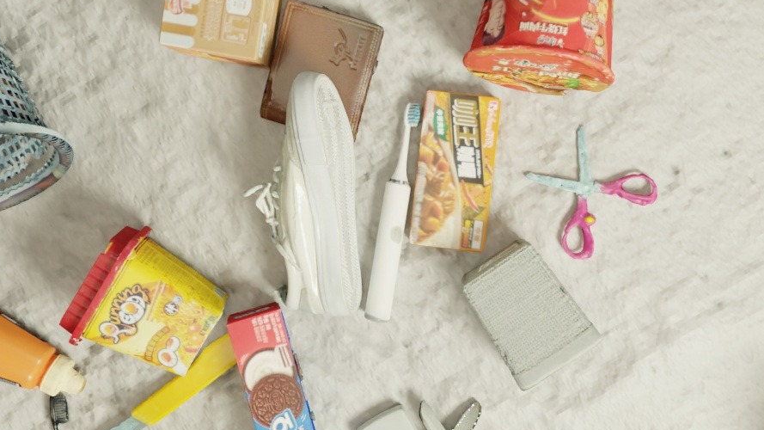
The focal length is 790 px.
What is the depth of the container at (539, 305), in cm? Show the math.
Opposite edges: (489, 257), (563, 365)
True size parallel to the image plane ≈ 12.5 cm
Size in the image = √((563 - 489)² + (365 - 257)²) = 131 px
Depth = focal length · true size / size in the image = 790 · 12.5 / 131 = 75.4 cm
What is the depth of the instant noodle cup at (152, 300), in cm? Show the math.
Opposite edges: (147, 227), (76, 343)
True size parallel to the image plane ≈ 13.3 cm
Size in the image = √((147 - 76)² + (343 - 227)²) = 136 px
Depth = focal length · true size / size in the image = 790 · 13.3 / 136 = 77.3 cm
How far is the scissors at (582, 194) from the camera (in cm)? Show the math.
Opposite edges: (566, 254), (652, 179)
True size parallel to the image plane ≈ 11.4 cm
Size in the image = √((652 - 566)² + (254 - 179)²) = 114 px
Depth = focal length · true size / size in the image = 790 · 11.4 / 114 = 79.0 cm
